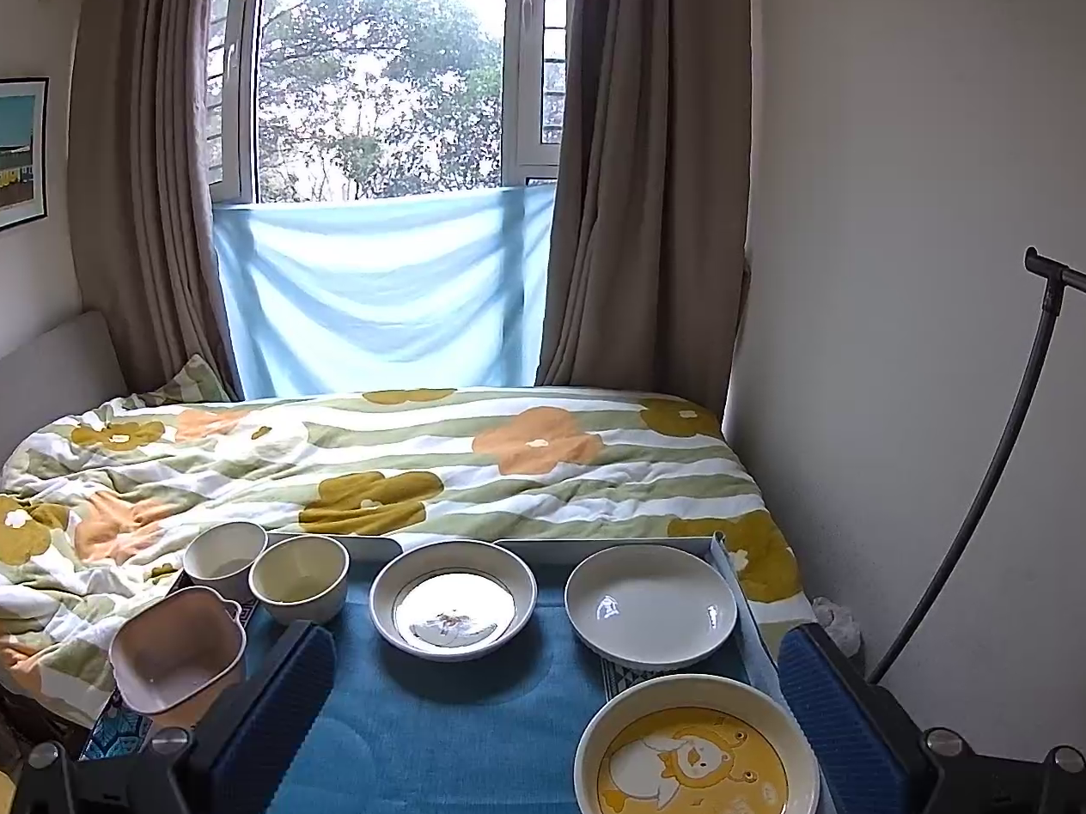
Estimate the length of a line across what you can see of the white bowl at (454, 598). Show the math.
Actual size ≈ 18.1 cm
Edge pixels: (369, 600), (534, 600)
Apparent size = 534 - 369 = 165 px
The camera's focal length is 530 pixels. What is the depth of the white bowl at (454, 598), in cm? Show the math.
Depth = focal length · actual size / apparent size = 530 · 18.1 / 165 = 58.1 cm
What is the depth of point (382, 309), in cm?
172.0
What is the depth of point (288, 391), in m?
1.819
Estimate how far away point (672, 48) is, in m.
1.241
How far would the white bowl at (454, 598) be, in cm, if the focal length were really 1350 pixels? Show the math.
Depth = focal length · actual size / apparent size = 1350 · 18.1 / 165 = 148.1 cm
